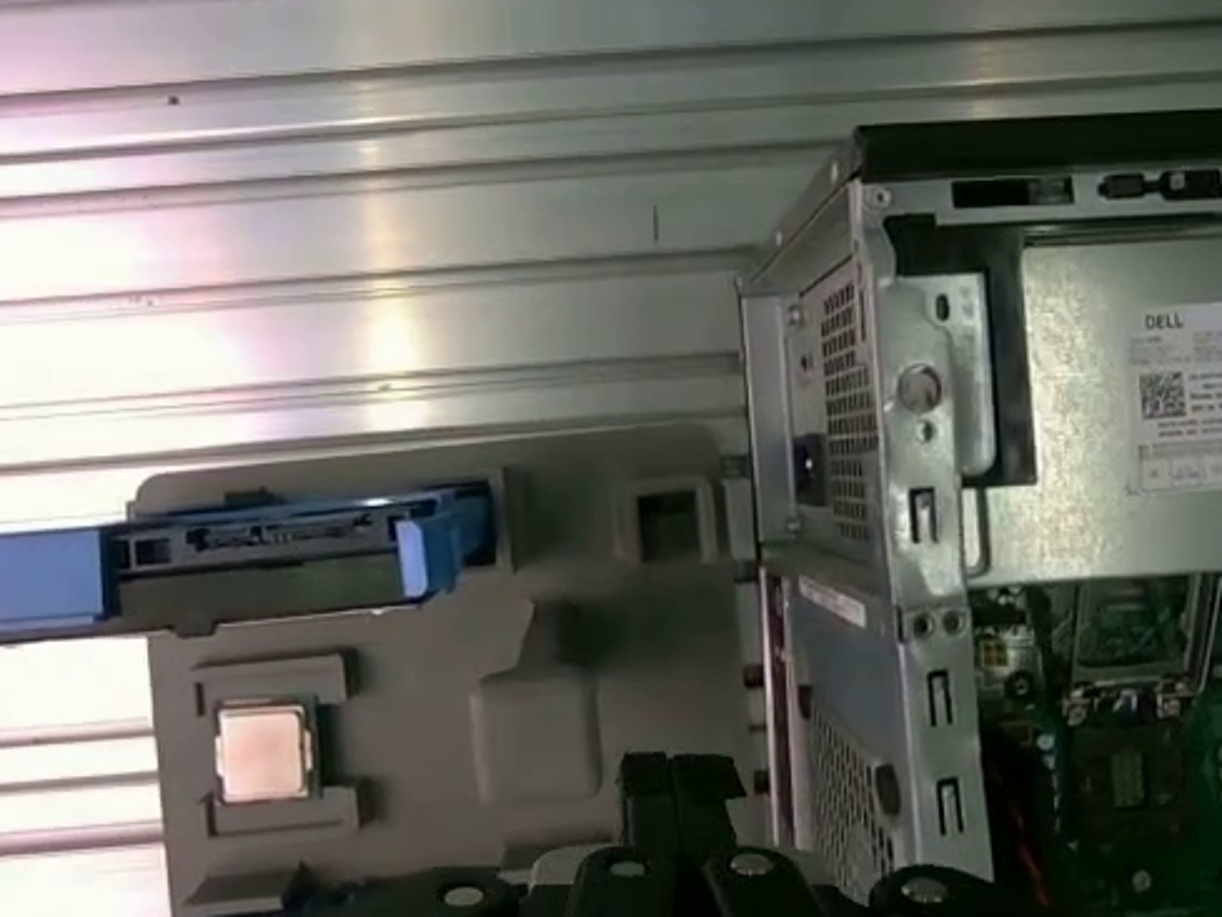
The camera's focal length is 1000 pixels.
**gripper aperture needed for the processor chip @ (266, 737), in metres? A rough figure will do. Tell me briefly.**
Edge to edge, the processor chip @ (266, 737) spans 0.03 metres.

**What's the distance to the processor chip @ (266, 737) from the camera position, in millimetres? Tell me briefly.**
Along the camera's viewing axis, the processor chip @ (266, 737) is 352 millimetres out.

